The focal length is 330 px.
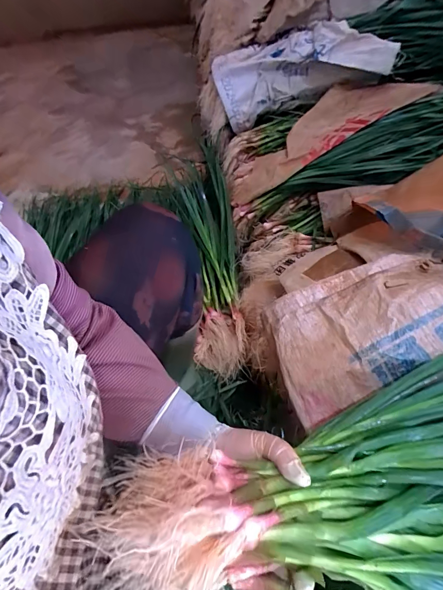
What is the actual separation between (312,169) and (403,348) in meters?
0.43

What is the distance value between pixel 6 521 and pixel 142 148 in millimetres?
1270

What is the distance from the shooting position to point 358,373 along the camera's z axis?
372 millimetres

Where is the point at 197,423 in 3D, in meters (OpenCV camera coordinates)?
(-0.024, 0.125, 0.318)

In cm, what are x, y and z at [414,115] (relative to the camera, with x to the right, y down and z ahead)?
(36.7, -34.1, 62.1)

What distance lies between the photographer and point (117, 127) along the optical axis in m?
1.34

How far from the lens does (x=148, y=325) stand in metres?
0.37

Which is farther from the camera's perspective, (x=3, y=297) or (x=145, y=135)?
(x=145, y=135)

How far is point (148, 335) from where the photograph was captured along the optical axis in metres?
0.37

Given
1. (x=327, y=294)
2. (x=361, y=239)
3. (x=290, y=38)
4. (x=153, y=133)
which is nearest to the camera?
(x=327, y=294)

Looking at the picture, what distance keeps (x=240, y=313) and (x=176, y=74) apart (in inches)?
47.99

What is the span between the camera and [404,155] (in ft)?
1.98

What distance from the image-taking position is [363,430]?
0.31 meters

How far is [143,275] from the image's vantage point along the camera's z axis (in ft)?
1.18

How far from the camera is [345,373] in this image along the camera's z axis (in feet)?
1.24

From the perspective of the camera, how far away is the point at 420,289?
1.275ft

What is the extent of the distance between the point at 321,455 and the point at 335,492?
3.5cm

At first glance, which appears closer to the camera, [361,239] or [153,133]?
[361,239]

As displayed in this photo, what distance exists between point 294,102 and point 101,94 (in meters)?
1.10

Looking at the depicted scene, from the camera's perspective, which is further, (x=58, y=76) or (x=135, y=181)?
(x=58, y=76)

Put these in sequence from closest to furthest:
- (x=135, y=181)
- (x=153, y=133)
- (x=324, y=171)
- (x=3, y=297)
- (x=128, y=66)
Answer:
(x=3, y=297) → (x=324, y=171) → (x=135, y=181) → (x=153, y=133) → (x=128, y=66)

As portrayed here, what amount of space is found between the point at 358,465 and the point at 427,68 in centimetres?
89.0

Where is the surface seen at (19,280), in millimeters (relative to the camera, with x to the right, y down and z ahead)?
(-118, -8, 191)
